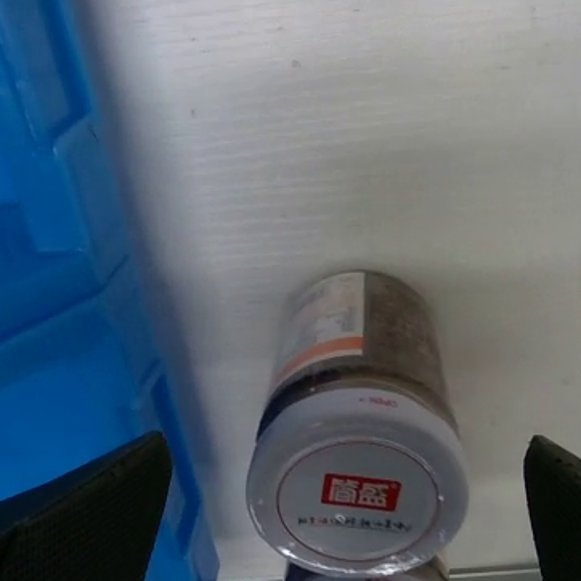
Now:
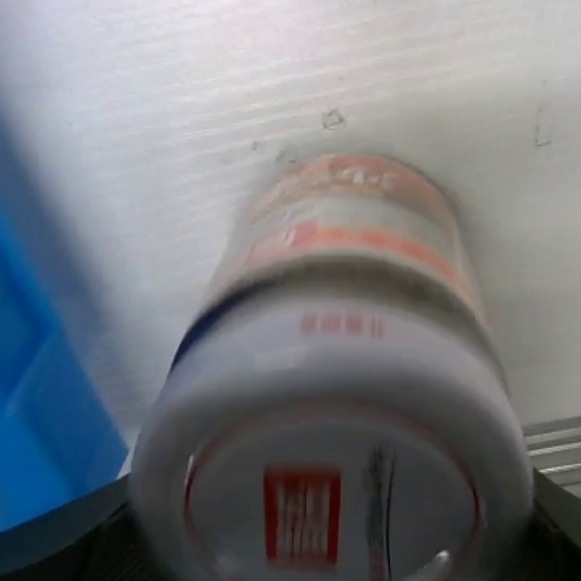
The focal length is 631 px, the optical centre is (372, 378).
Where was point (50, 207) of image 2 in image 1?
[202, 419]
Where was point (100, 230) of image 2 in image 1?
[229, 433]
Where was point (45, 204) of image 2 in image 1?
[200, 417]
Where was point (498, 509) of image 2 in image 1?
moved
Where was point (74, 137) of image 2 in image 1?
[229, 387]
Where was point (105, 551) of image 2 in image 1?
on the gripper
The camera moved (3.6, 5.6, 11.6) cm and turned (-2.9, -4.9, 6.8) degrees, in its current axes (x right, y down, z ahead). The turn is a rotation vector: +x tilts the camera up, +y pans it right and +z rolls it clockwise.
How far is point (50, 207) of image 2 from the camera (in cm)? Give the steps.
In image 1: (202, 419)
Lens distortion: small
With the camera's turn undone = (202, 419) rotated by (2.9, 4.9, -6.8) degrees = (263, 403)
Disparity in x = 263 - 50 = 213 px
Pixels from centre = 263 - 372 = -109 px
Depth = (focal length * move right - pixels from centre * move ahead) / disparity = (631 * 3.6 - (-109) * 11.6) / 213 = (2271.6 - (-1264.4)) / 213 = 3536 / 213 = 16.6 cm
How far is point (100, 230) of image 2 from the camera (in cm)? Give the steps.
In image 1: (229, 433)
Lens distortion: small
With the camera's turn undone = (229, 433) rotated by (2.9, 4.9, -6.8) degrees = (291, 413)
Disparity in x = 291 - 100 = 191 px
Pixels from centre = 291 - 372 = -81 px
Depth = (focal length * move right - pixels from centre * move ahead) / disparity = (631 * 3.6 - (-81) * 11.6) / 191 = (2271.6 - (-939.6)) / 191 = 3211.2 / 191 = 16.8 cm
